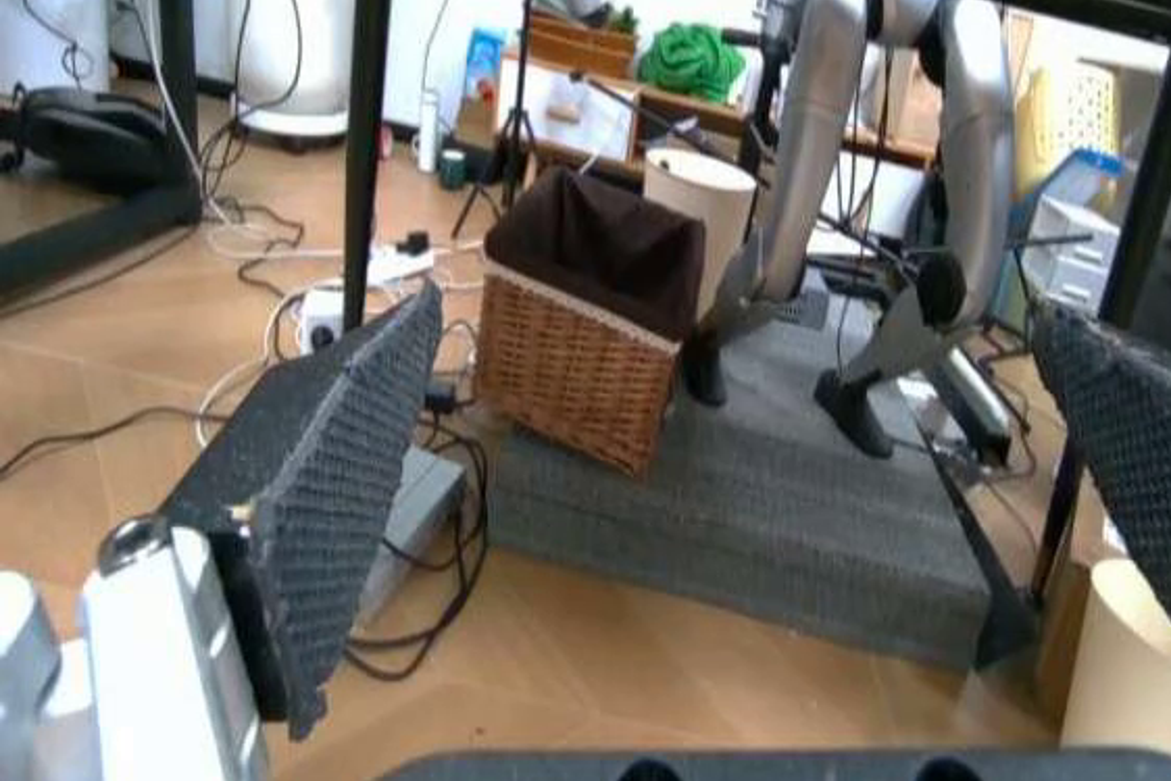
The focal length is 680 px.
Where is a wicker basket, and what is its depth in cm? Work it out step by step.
Position in the image: (567, 367)
Edges: (480, 330), (662, 412)
Apparent size = sqrt((662 - 480)^2 + (412 - 330)^2) = 200 px
Real size ≈ 29.0 cm
Distance from the camera = focal length * real size / apparent size = 680 * 29.0 / 200 = 98.6 cm
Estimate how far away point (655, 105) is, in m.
2.294
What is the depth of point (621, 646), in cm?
93.3
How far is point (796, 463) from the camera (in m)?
1.164
